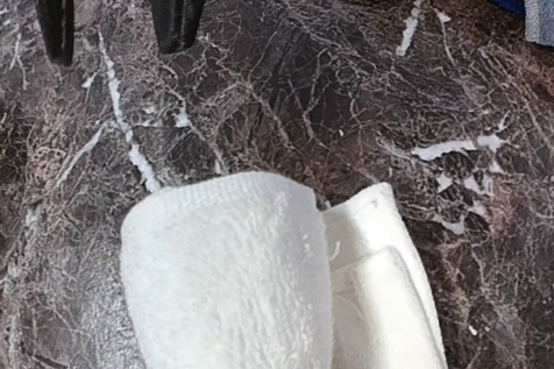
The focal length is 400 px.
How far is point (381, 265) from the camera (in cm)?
10.0
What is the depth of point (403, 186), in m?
0.13
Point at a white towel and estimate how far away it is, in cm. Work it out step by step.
Position in the image: (225, 268)
Edges: (141, 350), (332, 329)
Apparent size = √((332 - 141)² + (350 - 329)²) = 192 px
Physical size ≈ 3.9 cm
Distance = focal length · physical size / apparent size = 400 · 3.9 / 192 = 8.1 cm
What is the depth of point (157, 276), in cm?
7.5
